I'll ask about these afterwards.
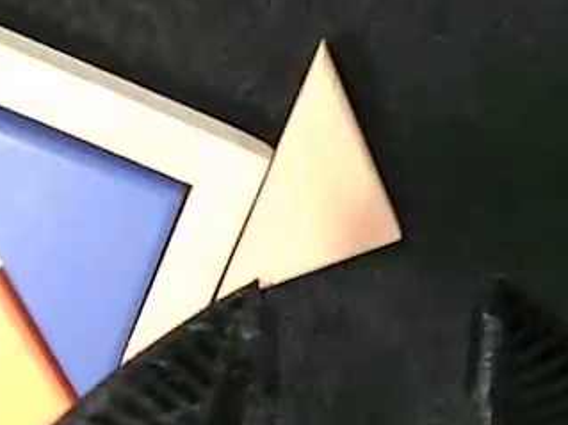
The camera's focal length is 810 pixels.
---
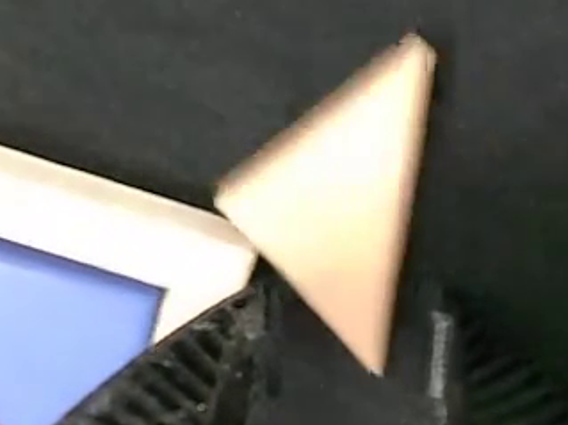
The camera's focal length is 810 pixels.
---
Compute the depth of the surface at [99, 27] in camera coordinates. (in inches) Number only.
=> 4.6
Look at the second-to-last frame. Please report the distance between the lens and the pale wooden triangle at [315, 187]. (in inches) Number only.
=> 5.3
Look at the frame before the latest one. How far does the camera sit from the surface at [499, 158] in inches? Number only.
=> 5.4
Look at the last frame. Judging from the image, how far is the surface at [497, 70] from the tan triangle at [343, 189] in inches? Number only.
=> 1.1
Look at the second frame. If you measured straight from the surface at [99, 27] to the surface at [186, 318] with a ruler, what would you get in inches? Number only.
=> 1.8
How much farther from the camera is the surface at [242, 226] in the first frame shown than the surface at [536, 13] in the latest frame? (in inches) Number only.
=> 1.0
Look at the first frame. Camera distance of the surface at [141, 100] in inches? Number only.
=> 5.2
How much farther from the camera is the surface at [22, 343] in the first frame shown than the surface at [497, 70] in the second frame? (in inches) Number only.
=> 1.2
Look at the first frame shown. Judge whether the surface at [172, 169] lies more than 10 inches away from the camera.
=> No
